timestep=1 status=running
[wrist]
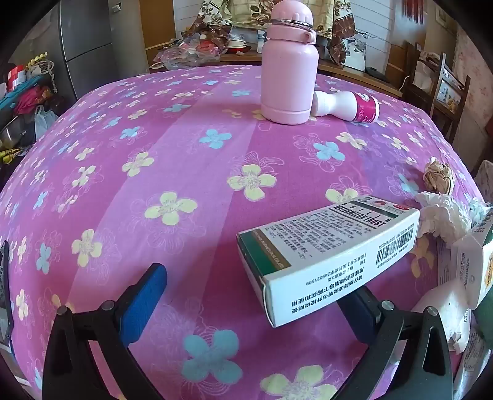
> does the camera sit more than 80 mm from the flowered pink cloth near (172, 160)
Yep
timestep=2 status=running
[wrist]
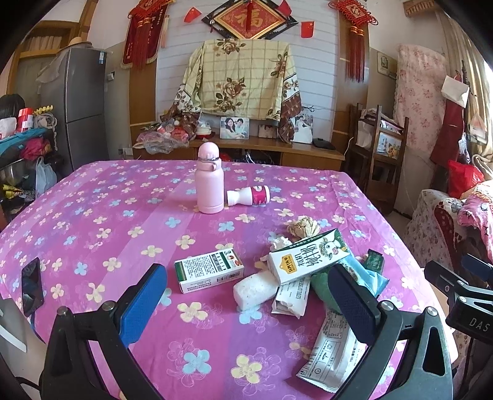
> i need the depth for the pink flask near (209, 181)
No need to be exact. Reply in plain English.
Around 416 mm.
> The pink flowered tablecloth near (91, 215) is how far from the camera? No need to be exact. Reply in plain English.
Roughly 414 mm from the viewpoint.
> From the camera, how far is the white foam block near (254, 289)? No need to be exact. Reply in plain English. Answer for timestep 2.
237 mm, roughly.
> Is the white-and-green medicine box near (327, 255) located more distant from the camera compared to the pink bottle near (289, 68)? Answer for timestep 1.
Nope
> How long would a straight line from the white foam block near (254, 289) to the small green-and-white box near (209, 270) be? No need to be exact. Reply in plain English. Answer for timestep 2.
Looks like 77 mm.
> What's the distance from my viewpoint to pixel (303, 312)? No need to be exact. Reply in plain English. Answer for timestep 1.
About 69 mm.
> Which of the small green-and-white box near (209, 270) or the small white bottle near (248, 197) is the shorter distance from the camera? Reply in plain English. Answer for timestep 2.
The small green-and-white box is in front.
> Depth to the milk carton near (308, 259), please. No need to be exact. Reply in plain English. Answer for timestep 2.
250 mm from the camera.
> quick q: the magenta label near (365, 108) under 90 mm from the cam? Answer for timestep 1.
Nope
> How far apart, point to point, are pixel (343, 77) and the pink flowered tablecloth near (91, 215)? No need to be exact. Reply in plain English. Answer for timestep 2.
Roughly 2070 mm in a straight line.
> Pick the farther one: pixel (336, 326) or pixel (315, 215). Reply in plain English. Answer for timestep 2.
Pixel (315, 215).
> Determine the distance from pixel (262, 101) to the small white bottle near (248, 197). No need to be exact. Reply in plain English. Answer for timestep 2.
Close to 1297 mm.
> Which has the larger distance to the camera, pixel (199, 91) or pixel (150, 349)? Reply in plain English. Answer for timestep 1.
Pixel (199, 91) is more distant.
